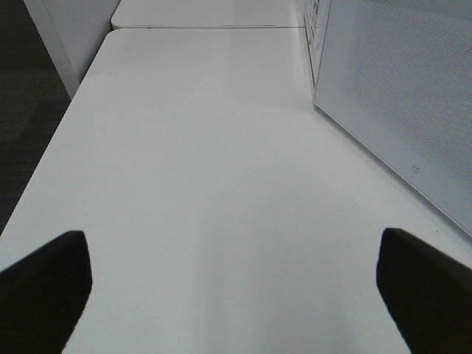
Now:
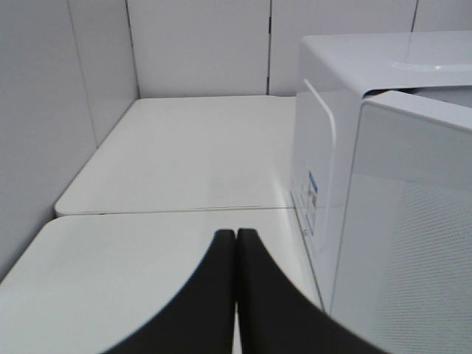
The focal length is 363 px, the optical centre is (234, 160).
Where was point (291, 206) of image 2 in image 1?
[302, 26]
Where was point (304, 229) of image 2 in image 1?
[309, 40]
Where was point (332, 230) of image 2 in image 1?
[324, 25]
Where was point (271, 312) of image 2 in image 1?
on the gripper
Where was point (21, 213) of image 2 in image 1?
[90, 21]
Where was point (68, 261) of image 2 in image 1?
[131, 59]
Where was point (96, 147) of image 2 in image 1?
out of view
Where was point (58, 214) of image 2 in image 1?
[115, 27]
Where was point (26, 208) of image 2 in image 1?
[93, 18]
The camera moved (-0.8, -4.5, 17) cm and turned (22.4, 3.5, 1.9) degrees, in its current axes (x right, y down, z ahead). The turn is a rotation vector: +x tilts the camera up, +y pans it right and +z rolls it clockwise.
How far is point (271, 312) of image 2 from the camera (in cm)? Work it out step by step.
Same point in image 1: it moves with the camera, so can't triangulate
Estimated depth ≈ 7.2 cm
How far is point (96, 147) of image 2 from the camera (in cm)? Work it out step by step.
Same point in image 1: out of view, so can't triangulate
Estimated depth ≈ 76.3 cm
